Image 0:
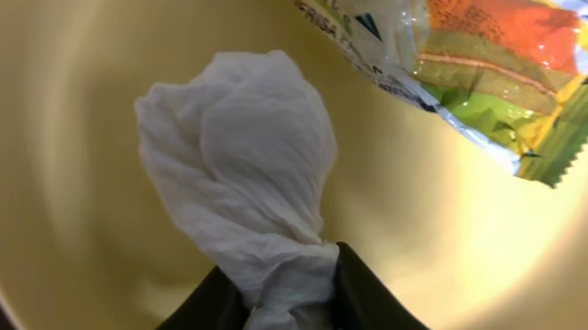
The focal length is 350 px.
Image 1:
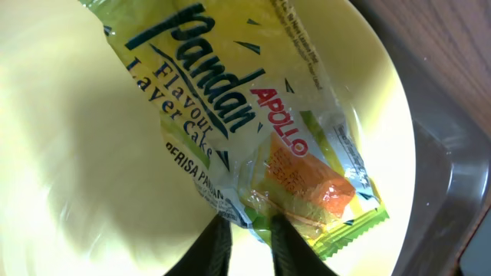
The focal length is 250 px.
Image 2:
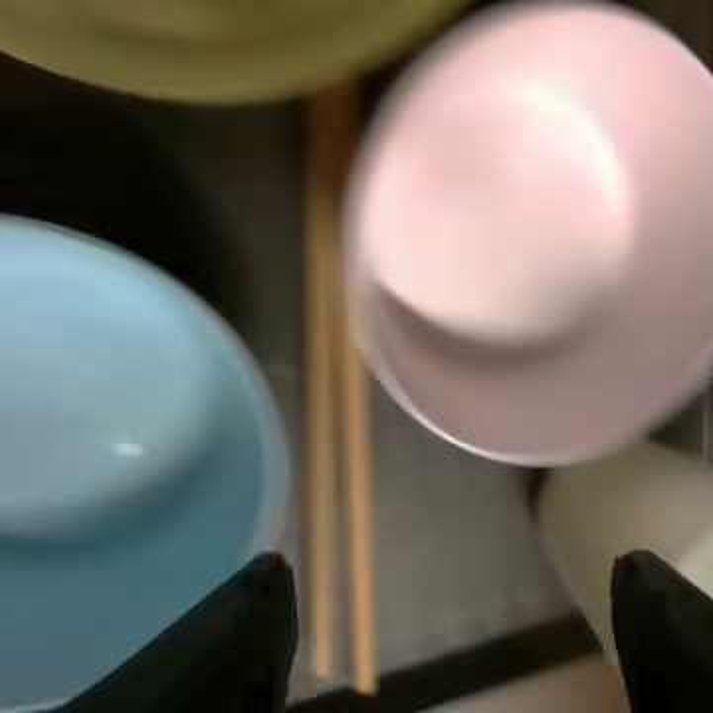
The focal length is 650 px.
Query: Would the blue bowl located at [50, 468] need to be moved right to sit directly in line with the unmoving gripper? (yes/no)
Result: Yes
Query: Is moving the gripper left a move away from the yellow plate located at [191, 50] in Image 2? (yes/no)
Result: No
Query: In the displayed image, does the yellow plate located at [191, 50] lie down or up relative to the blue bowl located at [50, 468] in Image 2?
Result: up
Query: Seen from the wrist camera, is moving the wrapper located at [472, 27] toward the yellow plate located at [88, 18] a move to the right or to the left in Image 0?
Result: left
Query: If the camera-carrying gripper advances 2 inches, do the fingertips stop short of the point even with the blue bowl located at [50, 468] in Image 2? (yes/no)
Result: Yes
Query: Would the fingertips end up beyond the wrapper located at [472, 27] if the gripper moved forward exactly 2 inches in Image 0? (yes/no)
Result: Yes
